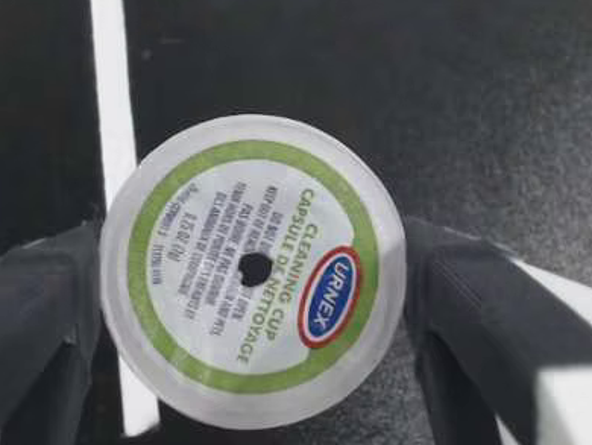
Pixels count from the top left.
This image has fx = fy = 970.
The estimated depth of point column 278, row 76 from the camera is 10.6 inches.
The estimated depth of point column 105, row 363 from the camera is 10.0 inches.
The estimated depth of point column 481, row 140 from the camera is 10.5 inches.
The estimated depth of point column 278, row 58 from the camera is 10.7 inches.
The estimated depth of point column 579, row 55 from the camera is 10.7 inches.
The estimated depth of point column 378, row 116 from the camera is 10.5 inches.
